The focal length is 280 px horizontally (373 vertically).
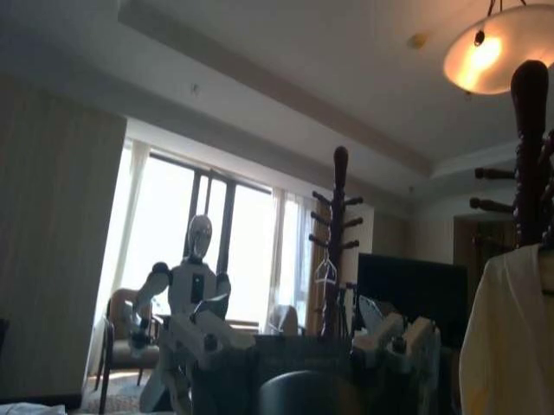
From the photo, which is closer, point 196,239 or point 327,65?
point 196,239

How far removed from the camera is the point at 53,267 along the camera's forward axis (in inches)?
106.61

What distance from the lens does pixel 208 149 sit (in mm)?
3587

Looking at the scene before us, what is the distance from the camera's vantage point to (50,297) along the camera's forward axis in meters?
2.669

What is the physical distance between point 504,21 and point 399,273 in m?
3.336

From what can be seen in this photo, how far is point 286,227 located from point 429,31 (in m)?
3.575

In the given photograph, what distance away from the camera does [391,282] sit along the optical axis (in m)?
4.341

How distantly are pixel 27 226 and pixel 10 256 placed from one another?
0.761ft

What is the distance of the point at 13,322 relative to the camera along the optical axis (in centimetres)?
252.1

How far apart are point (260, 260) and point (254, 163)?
5.568ft

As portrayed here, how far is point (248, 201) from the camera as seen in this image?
16.930ft

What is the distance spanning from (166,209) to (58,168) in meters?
1.637

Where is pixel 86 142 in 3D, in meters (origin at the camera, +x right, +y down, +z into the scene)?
(-2.060, -0.542, 2.955)

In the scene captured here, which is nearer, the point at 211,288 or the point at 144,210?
the point at 211,288

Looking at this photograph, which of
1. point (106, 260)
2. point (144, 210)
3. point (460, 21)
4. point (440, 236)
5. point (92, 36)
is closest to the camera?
point (460, 21)

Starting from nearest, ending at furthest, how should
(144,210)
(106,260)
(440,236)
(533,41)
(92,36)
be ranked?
(533,41) < (92,36) < (106,260) < (144,210) < (440,236)

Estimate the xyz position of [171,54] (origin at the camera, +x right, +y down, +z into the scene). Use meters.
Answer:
(-0.999, -1.067, 2.548)

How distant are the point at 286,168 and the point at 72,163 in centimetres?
250.5

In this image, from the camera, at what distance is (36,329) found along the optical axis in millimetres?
2595

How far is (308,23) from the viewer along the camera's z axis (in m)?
2.195

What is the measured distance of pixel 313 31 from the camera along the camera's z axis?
7.404 feet

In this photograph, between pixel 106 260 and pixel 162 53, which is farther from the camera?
pixel 106 260

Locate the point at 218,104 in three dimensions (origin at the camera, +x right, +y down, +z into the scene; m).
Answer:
(-0.713, -0.902, 3.179)
